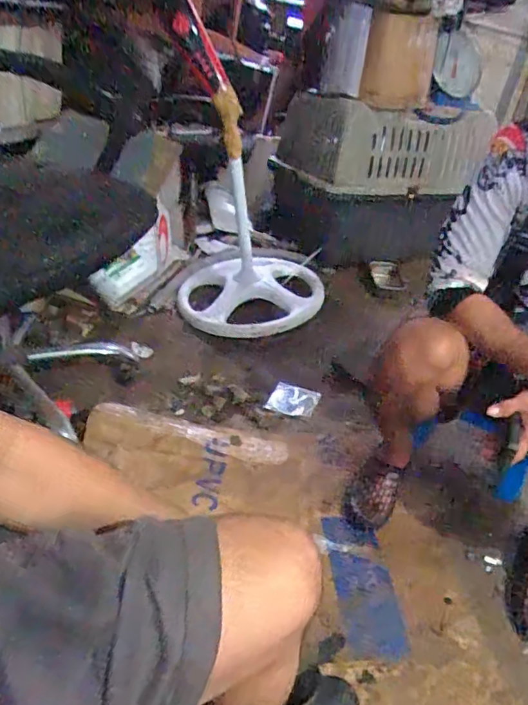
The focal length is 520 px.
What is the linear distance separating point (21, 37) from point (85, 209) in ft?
1.540

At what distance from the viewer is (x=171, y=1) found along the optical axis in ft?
4.154

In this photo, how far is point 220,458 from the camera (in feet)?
3.816

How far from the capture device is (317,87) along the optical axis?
1.820 m

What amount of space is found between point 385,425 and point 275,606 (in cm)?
90.5

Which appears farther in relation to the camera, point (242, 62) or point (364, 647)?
point (242, 62)

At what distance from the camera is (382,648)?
892 millimetres

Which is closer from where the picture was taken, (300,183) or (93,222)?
(93,222)

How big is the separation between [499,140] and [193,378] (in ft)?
2.928

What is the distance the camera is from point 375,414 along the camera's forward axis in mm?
1305

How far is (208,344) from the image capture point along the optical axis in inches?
58.97

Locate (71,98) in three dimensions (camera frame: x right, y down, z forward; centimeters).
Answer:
(-45.1, -59.7, 121.1)

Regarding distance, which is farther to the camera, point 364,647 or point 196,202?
point 196,202

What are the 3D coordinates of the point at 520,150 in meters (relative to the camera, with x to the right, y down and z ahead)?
(0.404, -0.318, 0.812)

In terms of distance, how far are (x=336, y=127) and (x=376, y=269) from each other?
50.3 cm

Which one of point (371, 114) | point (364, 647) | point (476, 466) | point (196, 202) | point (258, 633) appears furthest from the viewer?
point (196, 202)

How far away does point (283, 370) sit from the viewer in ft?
4.696

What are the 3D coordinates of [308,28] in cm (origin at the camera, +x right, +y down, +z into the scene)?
(15.8, -114.3, 182.2)

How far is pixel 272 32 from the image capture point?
218.5 cm

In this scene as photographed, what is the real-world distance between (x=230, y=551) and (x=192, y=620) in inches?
2.36

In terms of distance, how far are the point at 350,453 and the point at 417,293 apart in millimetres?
787

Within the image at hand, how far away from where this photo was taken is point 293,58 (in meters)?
2.000

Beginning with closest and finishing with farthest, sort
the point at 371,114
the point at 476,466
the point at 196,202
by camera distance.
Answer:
1. the point at 476,466
2. the point at 371,114
3. the point at 196,202
